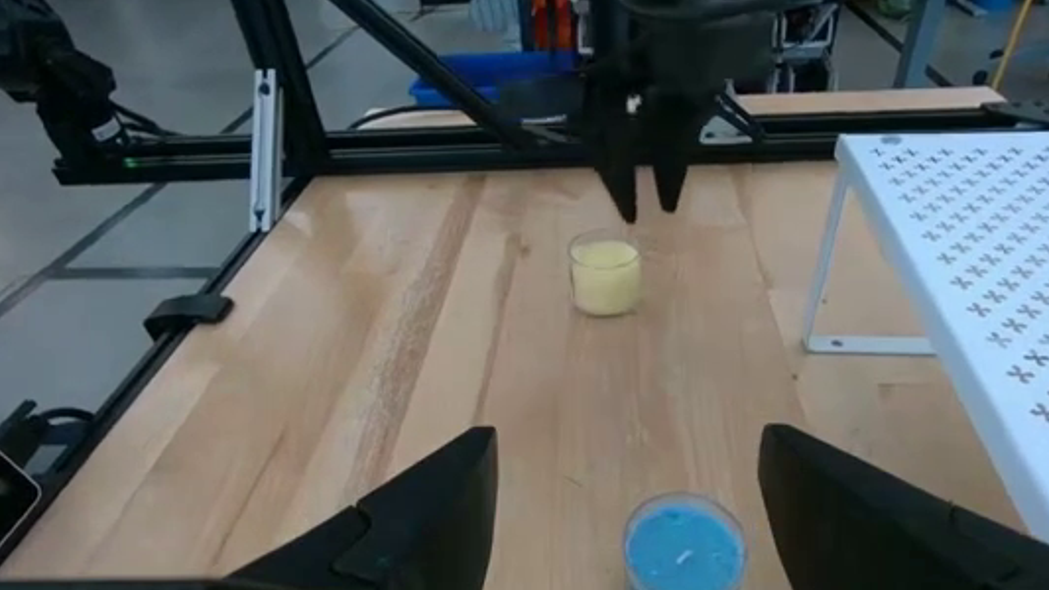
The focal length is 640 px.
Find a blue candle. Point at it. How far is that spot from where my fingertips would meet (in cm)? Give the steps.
Where the fingertips would meet: pixel (626, 451), depth ≈ 10.9 cm
Blue candle: pixel (683, 533), depth ≈ 27.1 cm
Forward = object depth - fingertip depth = 27.1 - 10.9 = 16.2 cm
Right of the fingertips ≈ 4.0 cm
Down from the fingertips ≈ 6.3 cm
Straight-line distance = sqrt(forward^2 + right^2 + down^2) = sqrt(16.2^2 + 4.0^2 + 6.3^2) = 17.8 cm
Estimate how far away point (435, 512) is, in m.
0.074
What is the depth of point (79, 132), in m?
0.654
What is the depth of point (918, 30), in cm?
236.1
